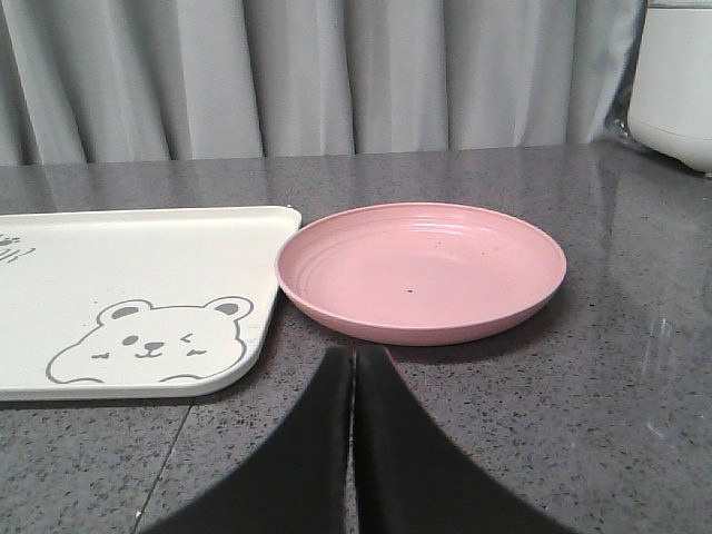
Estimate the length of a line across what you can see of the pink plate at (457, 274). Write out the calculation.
Physical span ≈ 18.5 cm
Endpoints: (277, 274), (564, 274)
Apparent span = 564 − 277 = 287 px
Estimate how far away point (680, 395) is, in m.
0.281
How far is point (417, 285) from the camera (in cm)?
38.7
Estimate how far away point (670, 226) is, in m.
0.476
